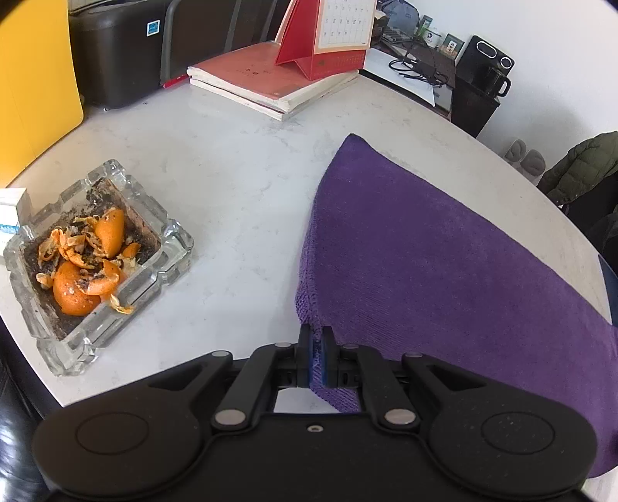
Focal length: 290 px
Camera distance of the surface at 158,471? No need to be exact. Its depth is about 37 mm.
What's the z-distance of the surface at 122,262 from the camera? No need to be exact. 178 mm or so.
please estimate depth for the surface at 418,282
No need to be exact. Maybe 254 mm.
